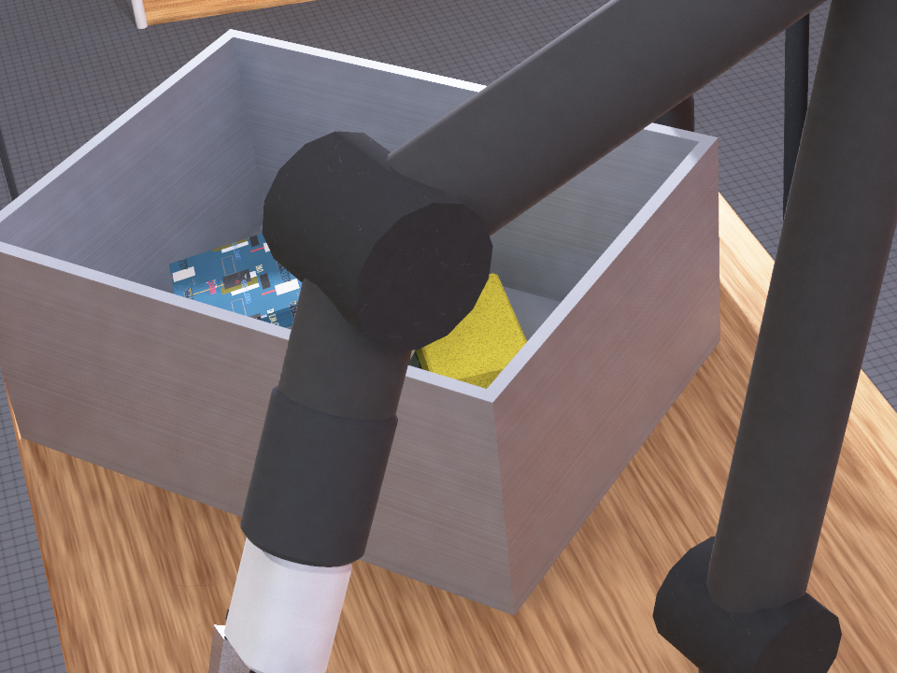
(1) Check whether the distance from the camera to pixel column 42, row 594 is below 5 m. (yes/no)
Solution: yes
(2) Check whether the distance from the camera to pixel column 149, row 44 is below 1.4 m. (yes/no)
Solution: no
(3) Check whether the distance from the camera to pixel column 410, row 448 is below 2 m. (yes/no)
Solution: yes
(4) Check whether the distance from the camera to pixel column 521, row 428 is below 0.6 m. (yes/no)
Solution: no
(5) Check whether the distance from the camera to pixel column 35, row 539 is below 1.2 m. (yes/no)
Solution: no
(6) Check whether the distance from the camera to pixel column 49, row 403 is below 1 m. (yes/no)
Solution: no
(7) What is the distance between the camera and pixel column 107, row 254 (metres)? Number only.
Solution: 1.41
